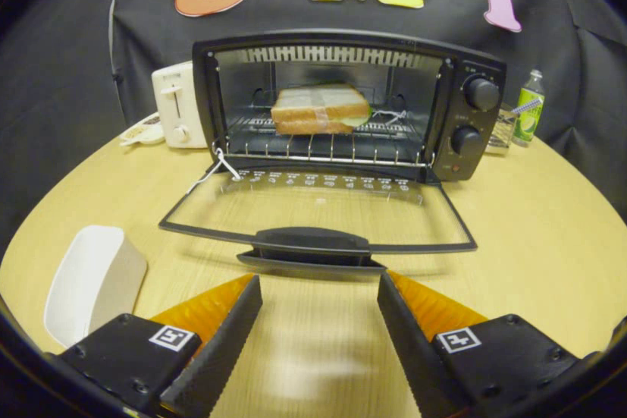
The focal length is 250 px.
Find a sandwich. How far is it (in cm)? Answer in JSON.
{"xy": [321, 109], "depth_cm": 25.1}
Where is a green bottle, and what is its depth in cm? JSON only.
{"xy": [528, 108], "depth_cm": 31.3}
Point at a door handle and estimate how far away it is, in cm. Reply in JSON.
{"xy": [311, 240], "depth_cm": 17.5}
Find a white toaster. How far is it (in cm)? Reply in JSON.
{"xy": [176, 105], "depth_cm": 31.8}
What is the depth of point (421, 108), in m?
0.281
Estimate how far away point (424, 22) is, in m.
0.524
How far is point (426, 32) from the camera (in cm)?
54.1
